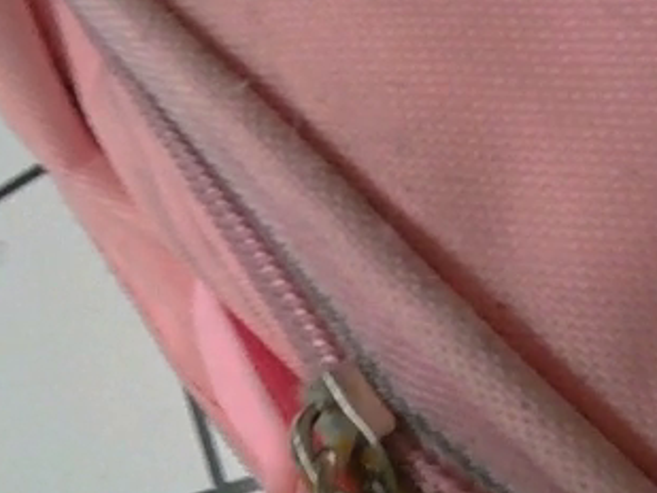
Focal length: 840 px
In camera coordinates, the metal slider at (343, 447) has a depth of 3.0 inches.
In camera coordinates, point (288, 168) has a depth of 3.0 inches.
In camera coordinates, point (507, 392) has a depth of 2.7 inches.
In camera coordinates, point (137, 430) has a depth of 8.4 inches.
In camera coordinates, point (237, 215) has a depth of 3.2 inches.
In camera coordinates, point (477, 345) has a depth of 2.8 inches.
